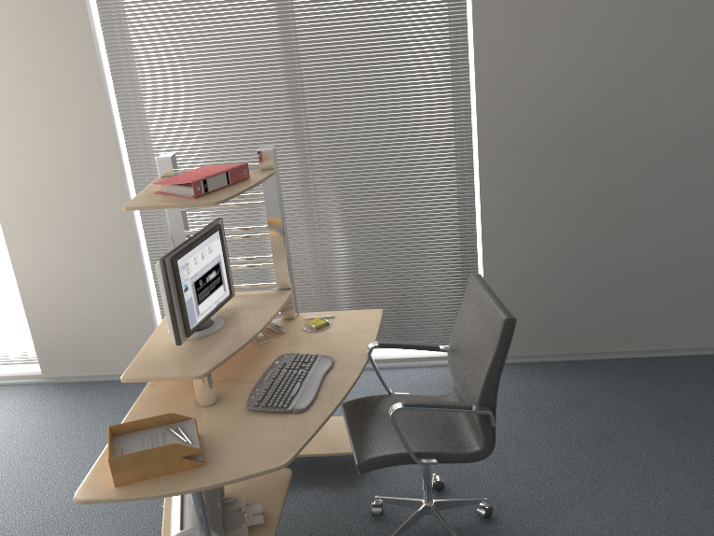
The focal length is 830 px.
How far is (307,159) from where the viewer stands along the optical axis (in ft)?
15.3

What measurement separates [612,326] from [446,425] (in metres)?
1.80

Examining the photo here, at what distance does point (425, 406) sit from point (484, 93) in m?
1.99

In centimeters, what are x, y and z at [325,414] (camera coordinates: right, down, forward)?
(-12, 56, 314)

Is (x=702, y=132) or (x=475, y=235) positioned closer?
(x=702, y=132)

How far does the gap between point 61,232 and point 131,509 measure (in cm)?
180

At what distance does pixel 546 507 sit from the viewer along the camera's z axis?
3.62 m

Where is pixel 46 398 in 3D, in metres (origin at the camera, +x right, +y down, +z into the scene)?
(-1.90, 0.80, 5.07)

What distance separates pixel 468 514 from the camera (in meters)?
3.63

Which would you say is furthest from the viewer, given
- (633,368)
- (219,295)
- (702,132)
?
(633,368)

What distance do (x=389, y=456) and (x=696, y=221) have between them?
240 centimetres

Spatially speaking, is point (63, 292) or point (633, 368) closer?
point (633, 368)

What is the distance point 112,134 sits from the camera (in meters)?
4.65

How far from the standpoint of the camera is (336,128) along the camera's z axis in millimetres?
4583

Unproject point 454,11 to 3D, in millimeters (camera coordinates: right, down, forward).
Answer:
(501, -1321, 4309)

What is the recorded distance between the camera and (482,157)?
14.8 ft

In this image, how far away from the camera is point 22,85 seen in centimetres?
459

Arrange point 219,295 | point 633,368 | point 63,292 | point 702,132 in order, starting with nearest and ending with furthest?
1. point 219,295
2. point 702,132
3. point 633,368
4. point 63,292

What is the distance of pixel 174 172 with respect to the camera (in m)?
3.79

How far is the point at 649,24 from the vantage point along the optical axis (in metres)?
4.18

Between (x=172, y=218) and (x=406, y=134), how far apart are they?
142 cm

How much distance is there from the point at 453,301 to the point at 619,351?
1018 mm

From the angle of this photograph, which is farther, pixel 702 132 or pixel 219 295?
pixel 702 132
